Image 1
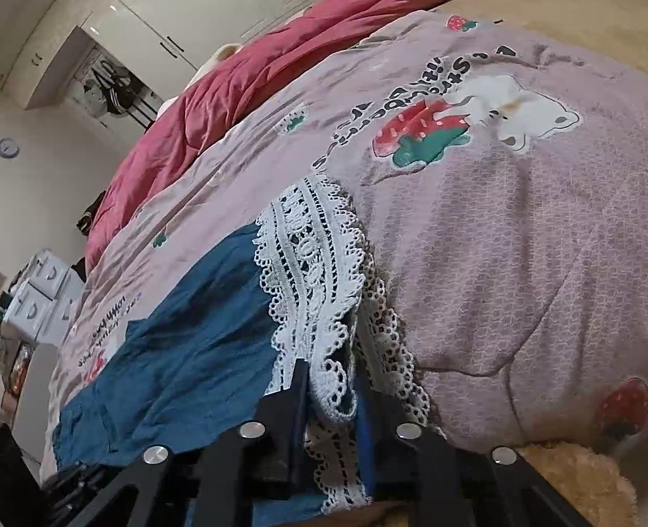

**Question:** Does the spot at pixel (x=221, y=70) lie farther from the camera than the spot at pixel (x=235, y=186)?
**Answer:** Yes

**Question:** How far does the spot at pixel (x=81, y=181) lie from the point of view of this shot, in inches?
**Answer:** 85.5 inches

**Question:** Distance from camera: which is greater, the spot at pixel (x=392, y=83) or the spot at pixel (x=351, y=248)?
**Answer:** The spot at pixel (x=392, y=83)

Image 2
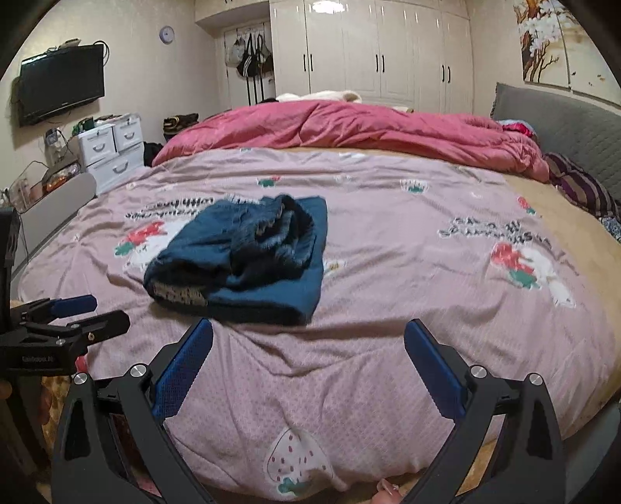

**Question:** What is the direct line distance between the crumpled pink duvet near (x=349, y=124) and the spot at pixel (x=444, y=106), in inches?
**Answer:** 88.4 inches

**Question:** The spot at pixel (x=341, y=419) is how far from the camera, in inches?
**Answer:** 5.3 inches

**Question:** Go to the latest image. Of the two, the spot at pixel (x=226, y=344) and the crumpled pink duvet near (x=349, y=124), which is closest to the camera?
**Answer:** The spot at pixel (x=226, y=344)

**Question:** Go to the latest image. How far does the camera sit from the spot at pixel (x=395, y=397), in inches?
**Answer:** 5.6 inches

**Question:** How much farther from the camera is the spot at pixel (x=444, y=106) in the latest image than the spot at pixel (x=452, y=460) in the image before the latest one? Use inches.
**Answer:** 76.8 inches

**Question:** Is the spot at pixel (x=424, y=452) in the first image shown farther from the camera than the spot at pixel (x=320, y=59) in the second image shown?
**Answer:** No

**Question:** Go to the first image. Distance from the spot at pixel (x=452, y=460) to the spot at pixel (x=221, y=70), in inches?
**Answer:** 41.3 inches

